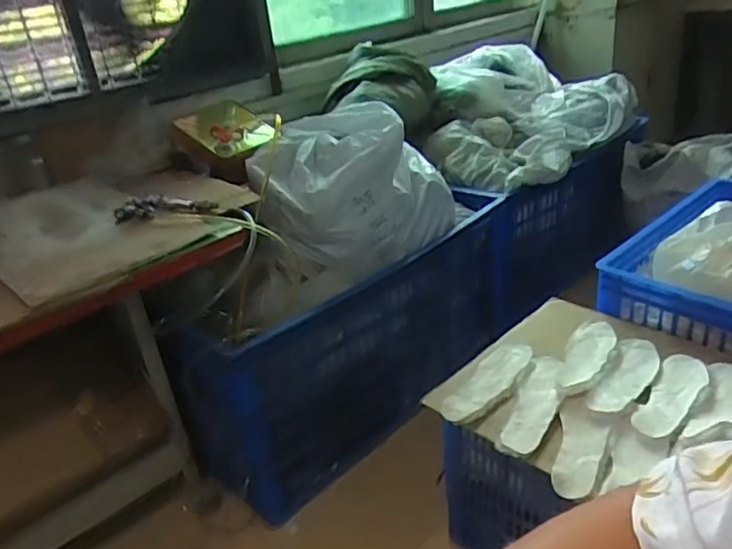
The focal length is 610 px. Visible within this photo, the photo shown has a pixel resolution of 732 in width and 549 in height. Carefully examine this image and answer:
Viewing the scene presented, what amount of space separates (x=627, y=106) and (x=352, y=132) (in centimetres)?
110.7

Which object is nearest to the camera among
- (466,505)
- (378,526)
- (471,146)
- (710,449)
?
(710,449)

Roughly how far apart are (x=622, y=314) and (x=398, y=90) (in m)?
1.125

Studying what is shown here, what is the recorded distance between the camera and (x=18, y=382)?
126.8 centimetres

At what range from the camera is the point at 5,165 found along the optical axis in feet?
5.126

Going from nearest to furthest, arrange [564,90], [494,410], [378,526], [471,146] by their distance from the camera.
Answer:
[494,410]
[378,526]
[471,146]
[564,90]

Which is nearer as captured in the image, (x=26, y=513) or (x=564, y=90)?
(x=26, y=513)

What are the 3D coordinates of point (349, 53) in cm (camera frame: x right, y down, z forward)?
(-6.2, -81.4, 223.1)

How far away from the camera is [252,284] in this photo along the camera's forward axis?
5.023ft

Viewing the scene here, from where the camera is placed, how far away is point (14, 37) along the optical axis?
1537mm

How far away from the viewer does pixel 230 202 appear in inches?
53.29

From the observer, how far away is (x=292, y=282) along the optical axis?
152.1 centimetres

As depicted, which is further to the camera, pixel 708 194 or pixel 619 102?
pixel 619 102

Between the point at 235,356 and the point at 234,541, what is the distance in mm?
482

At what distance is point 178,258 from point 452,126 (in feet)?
4.226

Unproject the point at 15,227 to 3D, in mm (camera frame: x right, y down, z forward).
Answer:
(-750, -100, 1293)

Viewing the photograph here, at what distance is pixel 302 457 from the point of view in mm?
1506

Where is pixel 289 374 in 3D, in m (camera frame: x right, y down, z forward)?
(-0.174, 0.225, 1.369)

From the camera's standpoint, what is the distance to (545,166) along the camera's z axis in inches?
73.12

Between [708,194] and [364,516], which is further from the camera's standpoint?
[708,194]

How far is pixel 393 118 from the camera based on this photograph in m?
1.536

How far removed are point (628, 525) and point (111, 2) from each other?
1.890 meters

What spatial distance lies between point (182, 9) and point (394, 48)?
2.507ft
